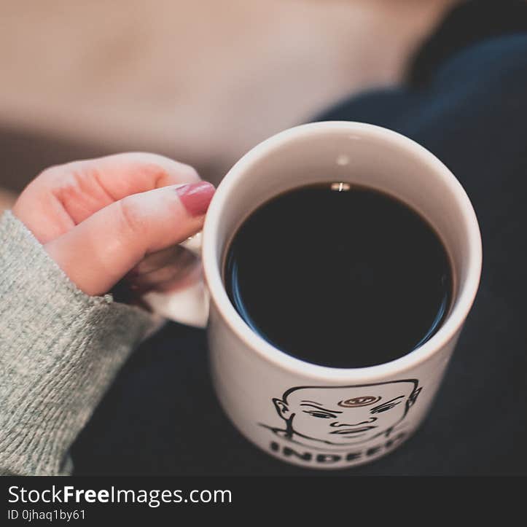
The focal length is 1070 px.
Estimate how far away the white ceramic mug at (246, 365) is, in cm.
29.7
